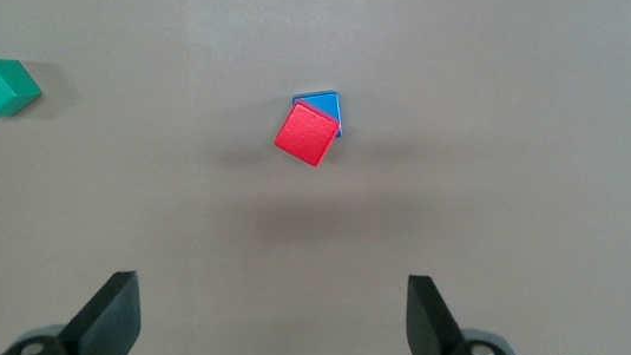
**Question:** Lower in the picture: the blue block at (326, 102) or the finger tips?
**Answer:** the finger tips

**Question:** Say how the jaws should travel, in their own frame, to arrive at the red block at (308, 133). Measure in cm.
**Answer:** 1.5 right, 1.1 up, 29.2 forward

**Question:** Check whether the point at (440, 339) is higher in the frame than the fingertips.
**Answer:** no

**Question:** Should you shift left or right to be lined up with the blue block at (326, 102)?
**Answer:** right

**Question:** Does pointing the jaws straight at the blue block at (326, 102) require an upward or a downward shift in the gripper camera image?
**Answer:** up

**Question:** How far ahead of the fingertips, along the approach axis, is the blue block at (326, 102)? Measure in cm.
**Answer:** 33.8

